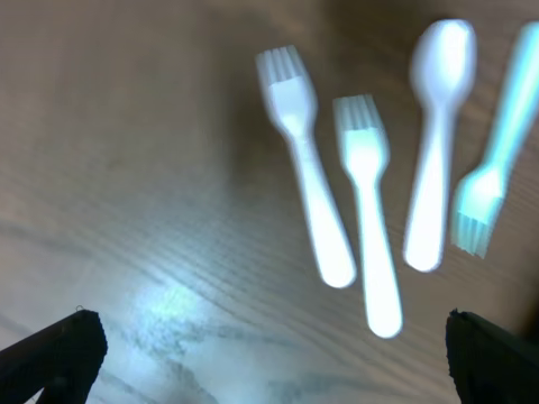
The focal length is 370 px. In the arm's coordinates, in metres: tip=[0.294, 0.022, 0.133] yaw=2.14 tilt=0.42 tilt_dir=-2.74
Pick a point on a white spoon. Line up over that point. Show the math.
White spoon: pixel (444, 56)
Spot straight below the gripper: (251, 244)
Error right in the image ≈ 0.124 m
Error up in the image ≈ 0.125 m
Image right, in the arm's axes = (cos(yaw), sin(yaw)) = (cos(2.14), sin(2.14)) = (-0.539, 0.842)
Image up, in the arm's axes = (-sin(yaw), cos(yaw)) = (-0.842, -0.539)
Move = error right * image right + error up * image up = 0.124 * (-0.539, 0.842) + 0.125 * (-0.842, -0.539) = (-0.172, 0.037) m
New position = tip + move = (0.294, 0.022) + (-0.172, 0.037) = (0.122, 0.059) m
Distance to move = sqrt((-0.172)^2 + 0.037^2) = 0.176 m
Lined up before the move (within 0.02 m)? 0.176 >= 0.02, so no
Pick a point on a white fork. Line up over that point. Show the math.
White fork: pixel (359, 127)
Spot straight below the gripper: (251, 244)
Error right in the image ≈ 0.070 m
Error up in the image ≈ 0.078 m
Image right, in the arm's axes = (cos(yaw), sin(yaw)) = (cos(2.14), sin(2.14)) = (-0.539, 0.842)
Image up, in the arm's axes = (-sin(yaw), cos(yaw)) = (-0.842, -0.539)
Move = error right * image right + error up * image up = 0.070 * (-0.539, 0.842) + 0.078 * (-0.842, -0.539) = (-0.103, 0.017) m
New position = tip + move = (0.294, 0.022) + (-0.103, 0.017) = (0.191, 0.039) m
Distance to move = sqrt((-0.103)^2 + 0.017^2) = 0.104 m
Lined up before the move (within 0.02 m)? 0.104 >= 0.02, so no
